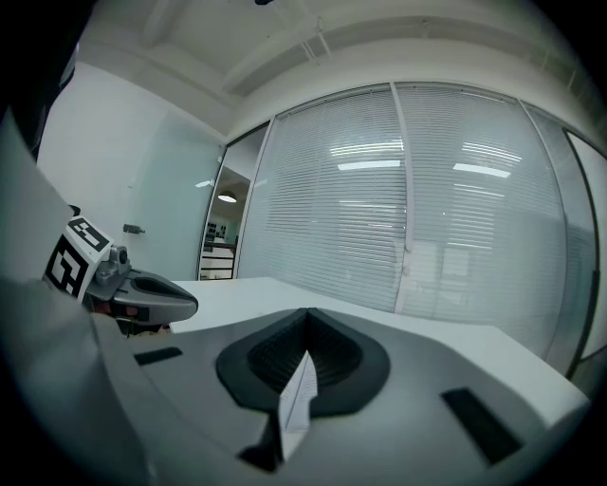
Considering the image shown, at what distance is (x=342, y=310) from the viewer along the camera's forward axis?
0.496m

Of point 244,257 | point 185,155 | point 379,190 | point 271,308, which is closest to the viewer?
point 271,308

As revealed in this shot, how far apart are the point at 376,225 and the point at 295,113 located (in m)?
1.261

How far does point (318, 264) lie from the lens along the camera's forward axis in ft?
2.420

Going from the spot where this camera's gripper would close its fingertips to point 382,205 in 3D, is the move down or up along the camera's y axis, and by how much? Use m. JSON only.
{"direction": "up", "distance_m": 0.212}

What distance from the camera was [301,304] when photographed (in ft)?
1.678

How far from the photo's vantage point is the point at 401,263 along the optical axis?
0.544 metres

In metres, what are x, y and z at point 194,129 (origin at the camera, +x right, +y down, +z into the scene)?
(-1.427, -1.399, 1.277)

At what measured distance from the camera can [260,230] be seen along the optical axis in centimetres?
99.6

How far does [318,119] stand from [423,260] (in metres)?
1.178

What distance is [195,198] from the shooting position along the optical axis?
4.739 feet

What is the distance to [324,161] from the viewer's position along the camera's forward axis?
2.702ft

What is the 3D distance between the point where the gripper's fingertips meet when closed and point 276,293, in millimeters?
523

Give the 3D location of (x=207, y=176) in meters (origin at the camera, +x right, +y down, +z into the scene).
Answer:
(-1.273, -0.807, 1.532)

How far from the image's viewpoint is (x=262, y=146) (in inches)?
46.33

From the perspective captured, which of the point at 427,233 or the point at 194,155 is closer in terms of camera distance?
the point at 427,233

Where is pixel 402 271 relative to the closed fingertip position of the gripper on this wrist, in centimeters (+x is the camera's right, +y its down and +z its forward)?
(41.2, 8.6, 42.6)

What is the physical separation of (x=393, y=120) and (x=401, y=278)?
0.894m

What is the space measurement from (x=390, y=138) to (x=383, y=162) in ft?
0.589

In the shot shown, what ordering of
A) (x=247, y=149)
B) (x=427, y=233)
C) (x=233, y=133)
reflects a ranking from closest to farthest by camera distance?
1. (x=427, y=233)
2. (x=233, y=133)
3. (x=247, y=149)

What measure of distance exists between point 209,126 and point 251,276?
2.081m

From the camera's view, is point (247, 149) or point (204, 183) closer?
point (204, 183)

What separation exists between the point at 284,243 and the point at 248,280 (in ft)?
0.989

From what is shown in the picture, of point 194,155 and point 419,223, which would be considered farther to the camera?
point 194,155

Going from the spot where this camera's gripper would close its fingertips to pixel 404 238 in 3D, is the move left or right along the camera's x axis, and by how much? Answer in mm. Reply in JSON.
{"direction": "right", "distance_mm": 432}

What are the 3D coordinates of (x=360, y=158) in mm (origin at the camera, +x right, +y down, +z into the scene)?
(301, -446, 709)

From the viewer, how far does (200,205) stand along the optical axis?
4.931 feet
